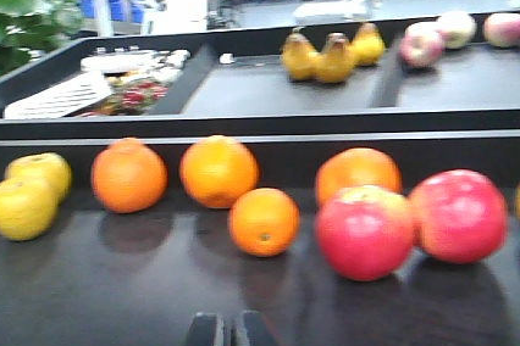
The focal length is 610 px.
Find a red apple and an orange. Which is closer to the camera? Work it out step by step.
Red apple: at (364, 227), depth ≈ 56.6 cm
Orange: at (264, 217), depth ≈ 63.1 cm
Depths: 56.6 < 63.1
Answer: red apple
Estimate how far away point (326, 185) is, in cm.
68.7
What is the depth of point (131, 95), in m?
1.223
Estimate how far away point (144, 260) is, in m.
0.689
